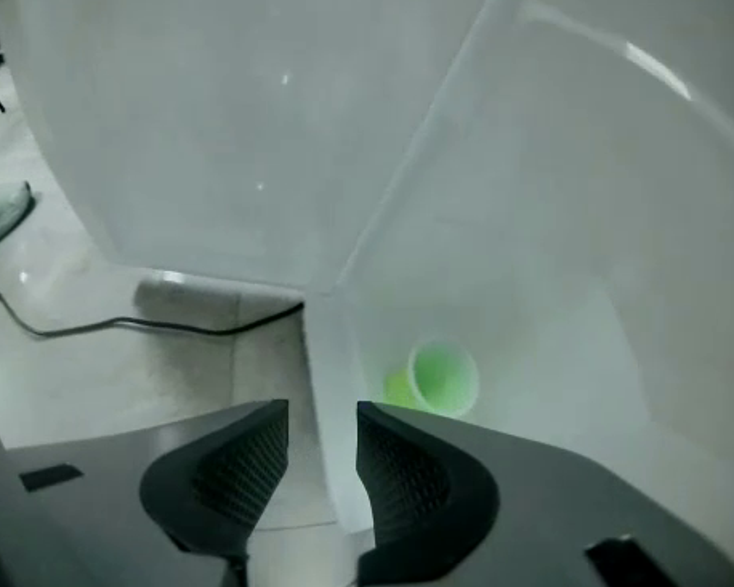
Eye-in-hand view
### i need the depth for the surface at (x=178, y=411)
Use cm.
24.8

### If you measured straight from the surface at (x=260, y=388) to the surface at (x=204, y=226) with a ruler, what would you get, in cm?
23.6

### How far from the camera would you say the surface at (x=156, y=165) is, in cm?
18.1

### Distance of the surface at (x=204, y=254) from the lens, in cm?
28.6

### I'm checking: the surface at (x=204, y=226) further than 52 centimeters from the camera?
no

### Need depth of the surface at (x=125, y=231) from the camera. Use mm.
225

